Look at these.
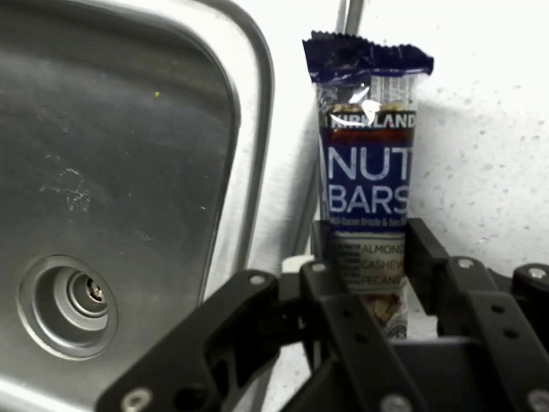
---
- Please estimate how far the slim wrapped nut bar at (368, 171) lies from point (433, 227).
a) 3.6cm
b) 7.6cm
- b
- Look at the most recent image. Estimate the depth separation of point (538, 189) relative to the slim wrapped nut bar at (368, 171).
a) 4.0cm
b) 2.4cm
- a
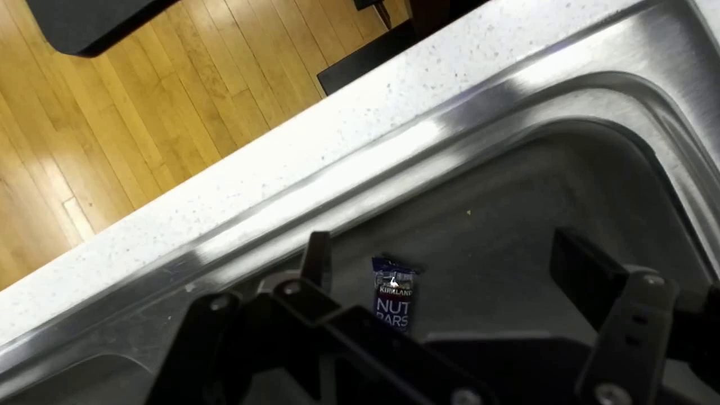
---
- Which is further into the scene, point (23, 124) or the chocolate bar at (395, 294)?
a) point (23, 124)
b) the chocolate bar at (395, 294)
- a
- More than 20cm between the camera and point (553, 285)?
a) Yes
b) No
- a
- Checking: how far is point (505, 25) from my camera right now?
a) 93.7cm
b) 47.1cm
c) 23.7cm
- c
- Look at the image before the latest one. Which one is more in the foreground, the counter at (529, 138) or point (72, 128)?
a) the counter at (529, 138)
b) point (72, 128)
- a
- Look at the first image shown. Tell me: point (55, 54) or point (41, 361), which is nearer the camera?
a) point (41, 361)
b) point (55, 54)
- b
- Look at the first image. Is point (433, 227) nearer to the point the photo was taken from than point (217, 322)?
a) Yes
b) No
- b
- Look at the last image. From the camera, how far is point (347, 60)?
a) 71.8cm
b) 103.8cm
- b
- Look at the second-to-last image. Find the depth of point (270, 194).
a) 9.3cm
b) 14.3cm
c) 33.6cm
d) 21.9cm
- d
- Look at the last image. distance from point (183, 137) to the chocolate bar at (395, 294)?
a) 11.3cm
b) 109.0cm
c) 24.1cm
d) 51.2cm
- b
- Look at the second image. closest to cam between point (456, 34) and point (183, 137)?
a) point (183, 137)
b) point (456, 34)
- b
